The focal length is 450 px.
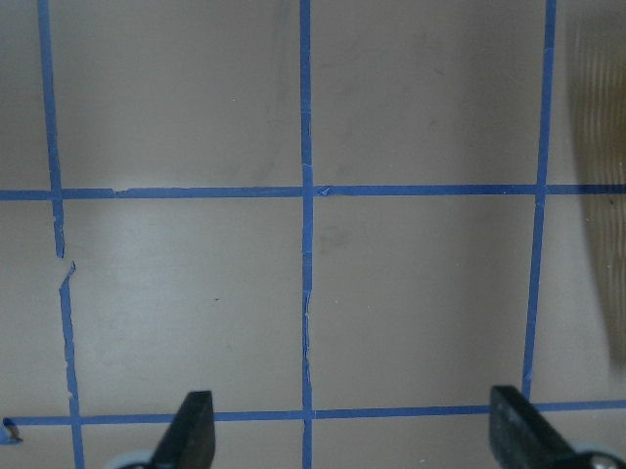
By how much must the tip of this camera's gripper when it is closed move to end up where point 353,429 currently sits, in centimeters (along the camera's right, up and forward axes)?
(2.7, -15.5, 33.1)

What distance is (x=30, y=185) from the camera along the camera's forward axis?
437 millimetres

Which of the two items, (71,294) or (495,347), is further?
(495,347)

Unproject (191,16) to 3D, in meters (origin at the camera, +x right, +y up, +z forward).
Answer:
(-0.119, 0.201, 0.420)

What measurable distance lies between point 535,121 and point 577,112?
0.143 feet

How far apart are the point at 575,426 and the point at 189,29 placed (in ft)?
1.908

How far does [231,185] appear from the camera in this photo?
0.446 metres

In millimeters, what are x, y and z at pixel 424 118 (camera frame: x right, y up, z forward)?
(103, 111, 444)

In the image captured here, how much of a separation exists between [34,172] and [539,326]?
53.6 cm

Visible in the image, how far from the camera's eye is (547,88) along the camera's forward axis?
44.5cm

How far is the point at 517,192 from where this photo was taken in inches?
18.09

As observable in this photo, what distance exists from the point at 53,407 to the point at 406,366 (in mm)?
374

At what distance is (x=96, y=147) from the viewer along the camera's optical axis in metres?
0.434

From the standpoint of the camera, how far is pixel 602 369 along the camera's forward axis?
493 mm

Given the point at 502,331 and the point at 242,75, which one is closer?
the point at 242,75

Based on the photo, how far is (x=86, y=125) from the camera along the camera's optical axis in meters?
0.431

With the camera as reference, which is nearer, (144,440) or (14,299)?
(14,299)

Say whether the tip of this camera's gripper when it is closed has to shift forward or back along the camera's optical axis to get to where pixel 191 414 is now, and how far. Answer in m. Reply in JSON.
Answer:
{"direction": "back", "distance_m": 0.032}

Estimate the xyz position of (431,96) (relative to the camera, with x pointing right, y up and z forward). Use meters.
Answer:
(0.110, 0.132, 0.441)

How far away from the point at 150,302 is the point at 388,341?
250 mm

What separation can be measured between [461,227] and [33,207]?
0.425 m

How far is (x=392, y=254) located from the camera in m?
0.463

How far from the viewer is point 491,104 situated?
1.460 ft

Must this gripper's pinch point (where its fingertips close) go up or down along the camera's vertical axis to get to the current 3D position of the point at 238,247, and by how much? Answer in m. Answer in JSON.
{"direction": "up", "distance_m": 0.044}

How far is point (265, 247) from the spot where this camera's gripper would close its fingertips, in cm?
30.7
